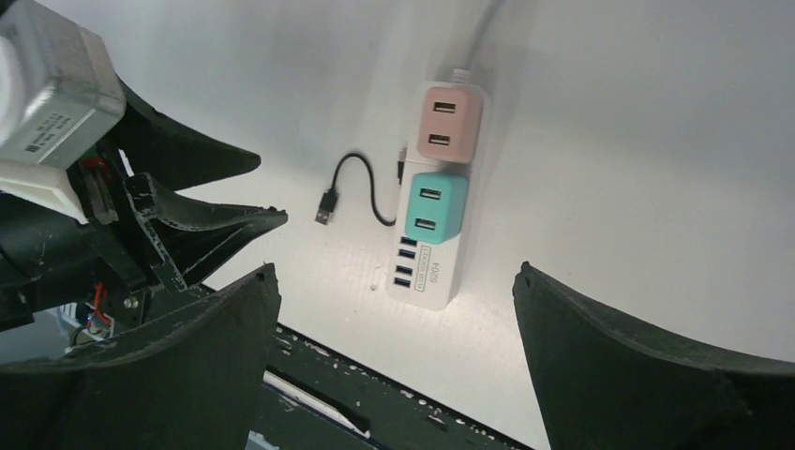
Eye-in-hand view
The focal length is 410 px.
Input: Give me the signed offset of the plug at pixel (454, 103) from the camera along each of the axes x right, y down, z forward, in cm.
Output: (2.9, -6.7, 22.3)
Input: Determine the 3D coordinates of the teal adapter in the camera frame, defined as x right, y down, z forward, and express them in cm.
Output: (2.1, -1.4, 23.2)
Input: Estimate the offset from the camera to the white power strip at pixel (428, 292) in cm, expressed along x right, y down, z forward.
Output: (2.0, 4.8, 29.0)
